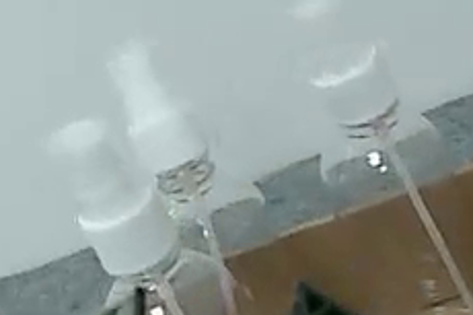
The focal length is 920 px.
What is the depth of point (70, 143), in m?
0.238
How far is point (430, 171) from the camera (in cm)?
31.6
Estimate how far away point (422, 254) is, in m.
0.347
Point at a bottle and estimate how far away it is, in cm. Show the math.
Position in the image: (385, 153)
Endpoints: (344, 207), (449, 155)
Size in the image = sqrt((449 - 344)**2 + (207 - 155)**2) = 117 px
Real size ~ 4.0 cm
Distance = focal length * real size / size in the image = 920 * 4.0 / 117 = 31.5 cm
